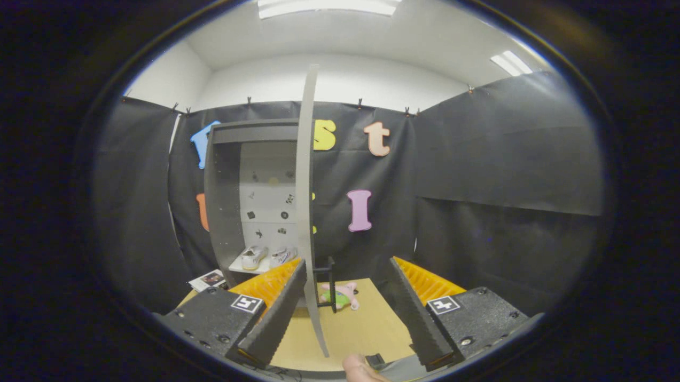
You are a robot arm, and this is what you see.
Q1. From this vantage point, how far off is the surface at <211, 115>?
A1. 92.4 centimetres

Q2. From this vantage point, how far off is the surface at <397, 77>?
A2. 126.5 centimetres

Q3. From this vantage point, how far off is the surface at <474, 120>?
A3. 66.2 centimetres

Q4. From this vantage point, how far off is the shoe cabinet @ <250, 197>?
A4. 80.0 centimetres

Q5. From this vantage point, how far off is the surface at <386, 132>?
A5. 118.2 centimetres

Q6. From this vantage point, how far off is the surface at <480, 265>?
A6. 64.2 centimetres

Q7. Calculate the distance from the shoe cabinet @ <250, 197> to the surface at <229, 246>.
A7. 30.3 centimetres

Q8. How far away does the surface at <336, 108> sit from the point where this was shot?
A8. 112.0 centimetres

